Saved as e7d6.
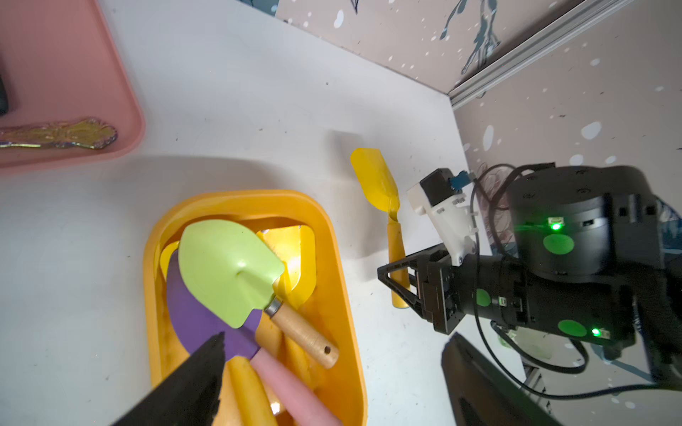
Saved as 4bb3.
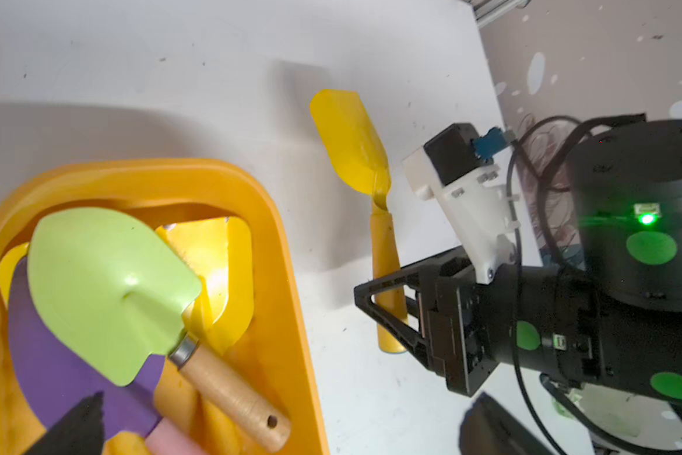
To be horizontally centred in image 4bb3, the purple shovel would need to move right.
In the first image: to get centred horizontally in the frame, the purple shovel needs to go right.
